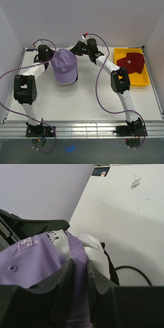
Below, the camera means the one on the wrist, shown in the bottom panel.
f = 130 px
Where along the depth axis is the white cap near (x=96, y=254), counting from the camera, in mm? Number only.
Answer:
150
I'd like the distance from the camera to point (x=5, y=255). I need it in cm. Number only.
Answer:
15.5
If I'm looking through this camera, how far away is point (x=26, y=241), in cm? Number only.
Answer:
16.7
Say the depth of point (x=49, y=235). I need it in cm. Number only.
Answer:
16.5
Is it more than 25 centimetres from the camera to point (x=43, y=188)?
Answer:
Yes.
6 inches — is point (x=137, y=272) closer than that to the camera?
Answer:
No.
